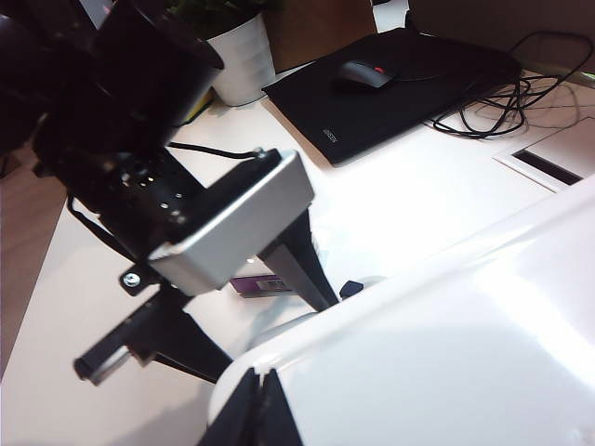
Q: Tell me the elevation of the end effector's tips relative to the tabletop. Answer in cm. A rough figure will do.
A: 19 centimeters
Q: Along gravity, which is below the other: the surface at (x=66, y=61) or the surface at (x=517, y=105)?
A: the surface at (x=517, y=105)
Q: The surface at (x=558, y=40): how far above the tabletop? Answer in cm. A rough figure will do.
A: 5 centimeters
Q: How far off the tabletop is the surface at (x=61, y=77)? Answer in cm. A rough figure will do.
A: 24 centimeters
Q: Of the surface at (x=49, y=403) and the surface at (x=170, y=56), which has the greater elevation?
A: the surface at (x=170, y=56)
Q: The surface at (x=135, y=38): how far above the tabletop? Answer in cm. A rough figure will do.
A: 25 centimeters
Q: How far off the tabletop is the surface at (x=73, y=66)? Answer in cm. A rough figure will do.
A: 24 centimeters
